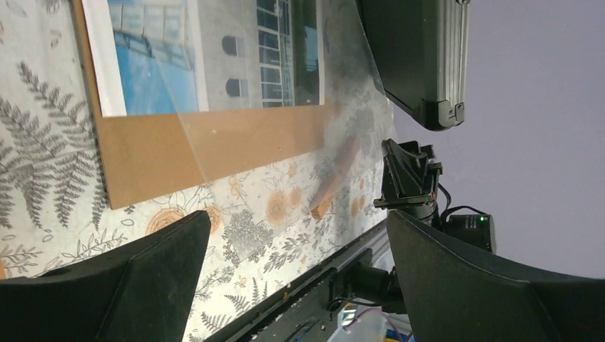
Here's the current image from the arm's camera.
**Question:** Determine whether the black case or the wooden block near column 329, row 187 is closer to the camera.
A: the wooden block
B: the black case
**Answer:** B

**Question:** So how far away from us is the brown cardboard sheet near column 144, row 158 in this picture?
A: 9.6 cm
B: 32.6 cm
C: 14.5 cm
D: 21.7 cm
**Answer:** D

